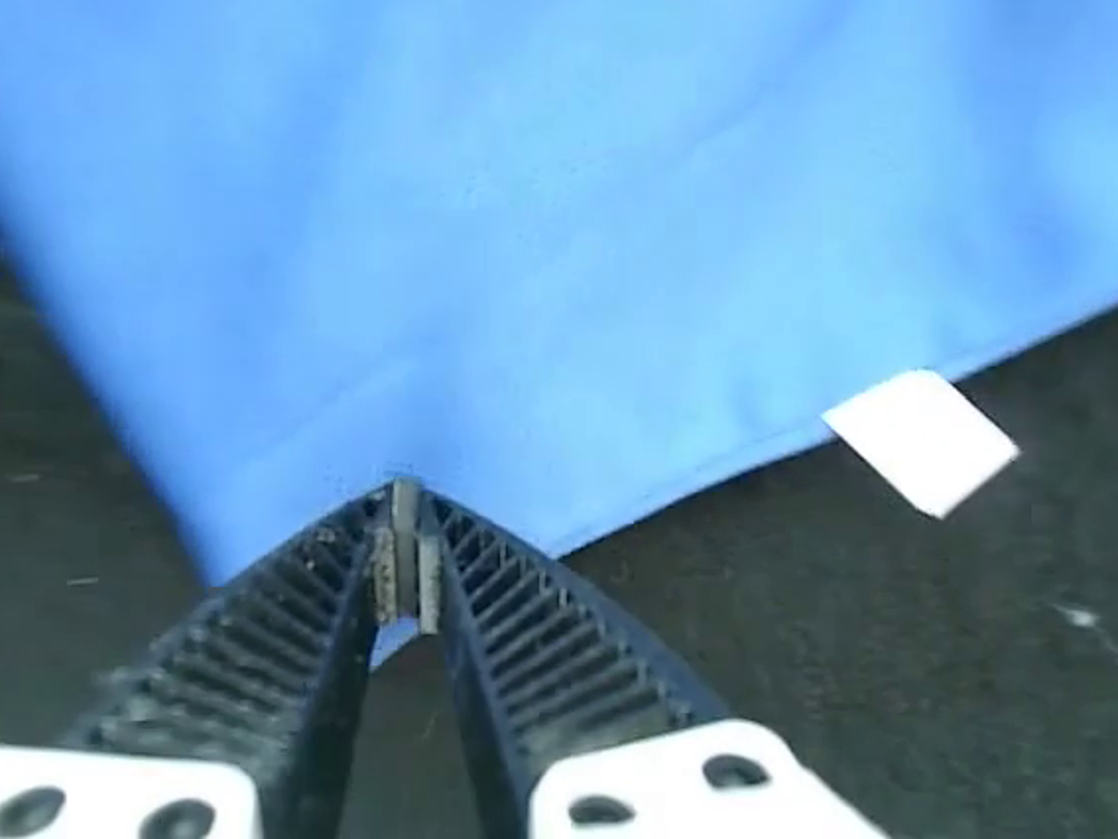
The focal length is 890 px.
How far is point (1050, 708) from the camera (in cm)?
14.3
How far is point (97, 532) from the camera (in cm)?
15.6
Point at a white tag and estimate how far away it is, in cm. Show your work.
Pixel: (922, 442)
Opposite edges: (883, 475), (960, 394)
Size in pixels = √((960 - 883)² + (475 - 394)²) = 112 px
True size ≈ 1.7 cm
Distance = focal length × true size / size in pixels = 890 × 1.7 / 112 = 13.5 cm
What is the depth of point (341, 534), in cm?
11.5
